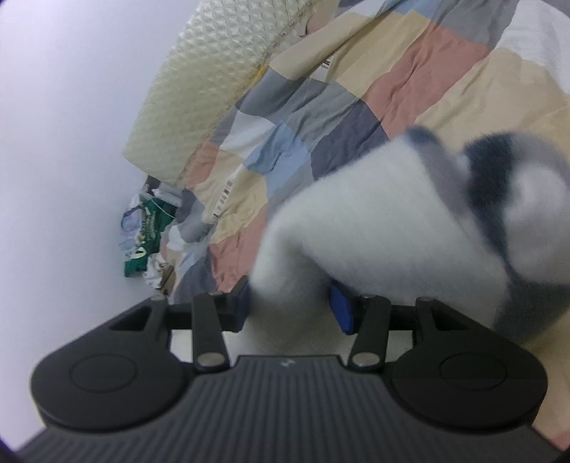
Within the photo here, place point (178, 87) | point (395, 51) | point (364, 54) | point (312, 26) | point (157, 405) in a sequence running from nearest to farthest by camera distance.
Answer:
point (157, 405), point (395, 51), point (364, 54), point (312, 26), point (178, 87)

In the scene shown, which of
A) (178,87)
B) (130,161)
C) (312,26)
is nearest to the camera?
(312,26)

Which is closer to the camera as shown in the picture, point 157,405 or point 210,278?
point 157,405

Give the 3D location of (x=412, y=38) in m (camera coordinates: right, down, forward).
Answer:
(0.241, -0.358, 0.386)

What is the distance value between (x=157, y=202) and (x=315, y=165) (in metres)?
1.20

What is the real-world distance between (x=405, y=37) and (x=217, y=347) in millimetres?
577

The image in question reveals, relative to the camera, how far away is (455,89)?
0.924ft

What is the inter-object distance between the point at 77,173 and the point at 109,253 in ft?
1.89

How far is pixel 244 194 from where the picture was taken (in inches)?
29.25

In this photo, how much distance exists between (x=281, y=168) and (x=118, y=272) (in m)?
1.23

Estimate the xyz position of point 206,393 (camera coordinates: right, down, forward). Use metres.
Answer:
(-0.018, 0.036, 0.045)

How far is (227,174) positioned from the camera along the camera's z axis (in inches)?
32.32

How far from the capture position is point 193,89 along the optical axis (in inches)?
38.93

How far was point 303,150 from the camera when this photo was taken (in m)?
0.58

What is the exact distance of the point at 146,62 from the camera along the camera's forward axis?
94.0 cm

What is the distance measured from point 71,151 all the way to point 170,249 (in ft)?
3.19

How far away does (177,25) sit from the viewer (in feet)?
2.79

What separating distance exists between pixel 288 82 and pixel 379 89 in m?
0.28

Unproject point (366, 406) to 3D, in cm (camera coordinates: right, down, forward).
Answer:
(1.5, 3.7, 4.2)

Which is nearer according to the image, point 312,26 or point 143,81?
point 312,26

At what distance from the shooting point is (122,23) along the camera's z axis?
0.78 m

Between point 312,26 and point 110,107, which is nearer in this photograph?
point 312,26

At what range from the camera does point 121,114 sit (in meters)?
1.09
